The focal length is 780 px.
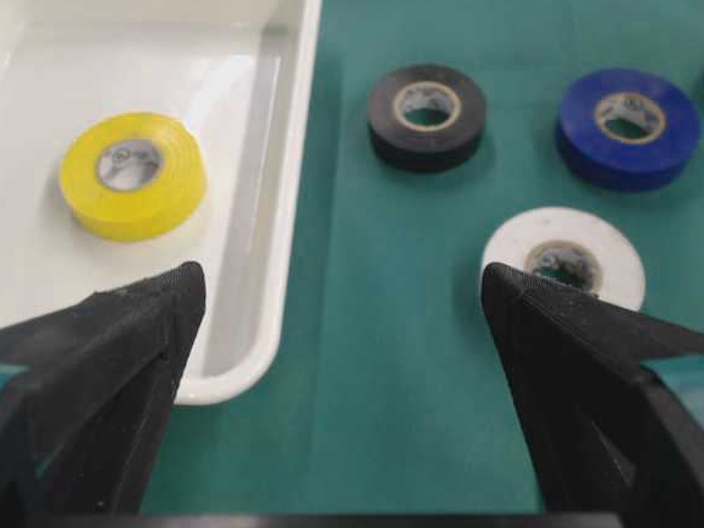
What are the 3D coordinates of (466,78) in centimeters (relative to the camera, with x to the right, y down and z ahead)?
(6.5, -10.6, 44.5)

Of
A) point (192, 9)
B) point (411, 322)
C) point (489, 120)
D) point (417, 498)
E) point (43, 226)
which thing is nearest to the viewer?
point (417, 498)

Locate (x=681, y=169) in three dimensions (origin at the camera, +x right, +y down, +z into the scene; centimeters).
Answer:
(17.6, -5.1, 41.8)

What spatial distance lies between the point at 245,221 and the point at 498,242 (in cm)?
13.4

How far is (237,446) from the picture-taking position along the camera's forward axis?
0.353 meters

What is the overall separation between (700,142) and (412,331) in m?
0.204

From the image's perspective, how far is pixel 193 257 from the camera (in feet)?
1.332

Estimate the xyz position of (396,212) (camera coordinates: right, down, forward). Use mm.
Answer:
(24, -28, 420)

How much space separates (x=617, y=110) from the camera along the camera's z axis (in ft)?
1.455

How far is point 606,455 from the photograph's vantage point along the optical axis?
0.132m

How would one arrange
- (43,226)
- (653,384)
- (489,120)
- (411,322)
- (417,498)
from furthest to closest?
(489,120)
(43,226)
(411,322)
(417,498)
(653,384)

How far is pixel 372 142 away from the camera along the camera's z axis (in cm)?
44.4

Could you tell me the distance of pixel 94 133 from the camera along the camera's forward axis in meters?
0.423

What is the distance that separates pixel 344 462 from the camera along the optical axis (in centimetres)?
34.8

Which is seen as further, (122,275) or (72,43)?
(72,43)

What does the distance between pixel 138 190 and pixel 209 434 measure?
0.133 m

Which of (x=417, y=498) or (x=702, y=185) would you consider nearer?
(x=417, y=498)

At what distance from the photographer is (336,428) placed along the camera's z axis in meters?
0.357

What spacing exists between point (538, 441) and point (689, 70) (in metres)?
0.402

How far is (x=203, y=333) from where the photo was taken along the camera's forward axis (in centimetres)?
38.3

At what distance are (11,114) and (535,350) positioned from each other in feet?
1.372

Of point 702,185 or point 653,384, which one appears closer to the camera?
point 653,384

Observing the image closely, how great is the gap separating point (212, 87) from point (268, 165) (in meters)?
0.075
